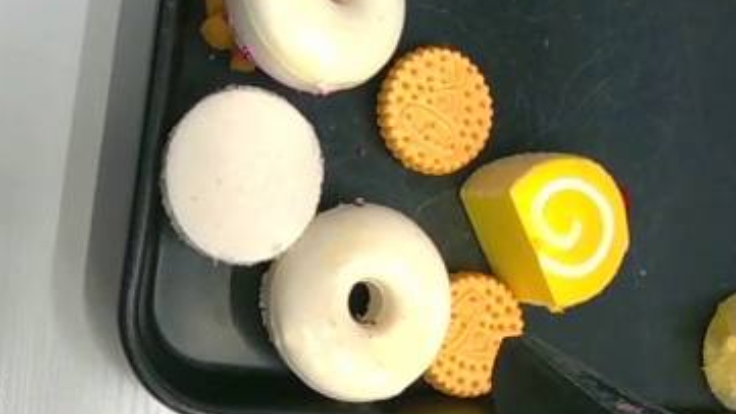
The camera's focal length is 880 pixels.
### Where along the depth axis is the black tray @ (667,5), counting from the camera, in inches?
15.2 in

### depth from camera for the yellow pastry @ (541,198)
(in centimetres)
32.3 cm

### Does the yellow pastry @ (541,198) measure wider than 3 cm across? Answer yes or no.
yes

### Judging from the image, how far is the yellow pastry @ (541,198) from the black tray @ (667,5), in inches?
5.2 in

